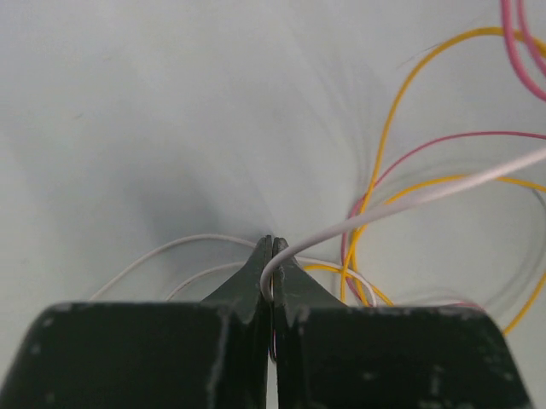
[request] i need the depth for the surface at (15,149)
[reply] About 6.1 in.
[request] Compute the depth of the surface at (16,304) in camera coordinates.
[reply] About 6.0 in.
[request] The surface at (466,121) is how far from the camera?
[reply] About 6.2 in.
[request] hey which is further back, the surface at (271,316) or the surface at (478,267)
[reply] The surface at (478,267).
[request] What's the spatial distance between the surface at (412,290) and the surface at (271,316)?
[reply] About 3.7 in.
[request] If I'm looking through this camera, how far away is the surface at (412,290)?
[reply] About 6.1 in.
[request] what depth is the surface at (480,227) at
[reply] About 6.1 in.
